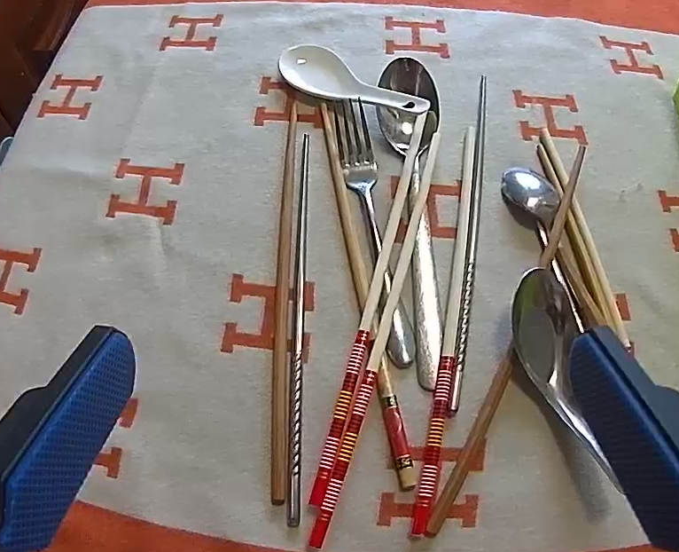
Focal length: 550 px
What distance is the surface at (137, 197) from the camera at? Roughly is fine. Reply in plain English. Relative to the camera, the surface at (137, 197) sits at a depth of 32 centimeters.
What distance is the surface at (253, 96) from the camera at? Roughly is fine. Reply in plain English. Relative to the camera, the surface at (253, 96) sits at a depth of 35 centimeters.
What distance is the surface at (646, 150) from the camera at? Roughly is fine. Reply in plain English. Relative to the camera, the surface at (646, 150) sits at a depth of 32 centimeters.
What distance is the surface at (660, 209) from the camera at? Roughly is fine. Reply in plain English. Relative to the camera, the surface at (660, 209) sits at a depth of 30 centimeters.
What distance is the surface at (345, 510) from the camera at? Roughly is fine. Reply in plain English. Relative to the camera, the surface at (345, 510) sits at a depth of 24 centimeters.
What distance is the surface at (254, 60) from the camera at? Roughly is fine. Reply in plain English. Relative to the camera, the surface at (254, 60) sits at a depth of 36 centimeters.
